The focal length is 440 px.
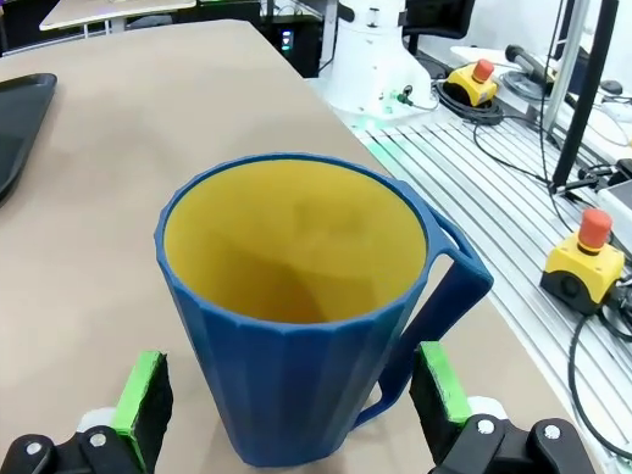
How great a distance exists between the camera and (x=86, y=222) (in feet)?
0.951

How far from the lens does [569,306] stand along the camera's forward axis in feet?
1.491

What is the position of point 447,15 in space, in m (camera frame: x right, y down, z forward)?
(0.779, -1.288, 2.282)

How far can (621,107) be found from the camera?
87.5cm

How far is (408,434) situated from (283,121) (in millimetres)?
327

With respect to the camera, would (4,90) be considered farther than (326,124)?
Yes

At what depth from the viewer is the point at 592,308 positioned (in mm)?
424

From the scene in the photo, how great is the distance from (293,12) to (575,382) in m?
2.518

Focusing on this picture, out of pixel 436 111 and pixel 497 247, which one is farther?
pixel 436 111

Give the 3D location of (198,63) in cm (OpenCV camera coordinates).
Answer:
(-15.7, -23.5, 55.3)

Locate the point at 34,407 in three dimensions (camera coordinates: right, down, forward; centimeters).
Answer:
(-14.0, 8.7, 17.9)

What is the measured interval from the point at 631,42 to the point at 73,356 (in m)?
2.402

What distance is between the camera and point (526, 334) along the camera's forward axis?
0.421m

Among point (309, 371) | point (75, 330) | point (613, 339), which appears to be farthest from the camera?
point (613, 339)

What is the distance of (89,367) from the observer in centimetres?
20.3

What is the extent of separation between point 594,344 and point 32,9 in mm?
4408

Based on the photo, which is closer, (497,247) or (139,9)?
(497,247)

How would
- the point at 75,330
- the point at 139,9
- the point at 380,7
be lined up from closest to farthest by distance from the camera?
1. the point at 75,330
2. the point at 380,7
3. the point at 139,9

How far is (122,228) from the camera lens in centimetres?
28.9

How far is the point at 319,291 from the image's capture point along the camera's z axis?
17.2cm

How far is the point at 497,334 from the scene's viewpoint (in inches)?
9.62

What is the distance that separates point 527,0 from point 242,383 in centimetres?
291.6

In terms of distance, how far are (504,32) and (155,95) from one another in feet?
8.974
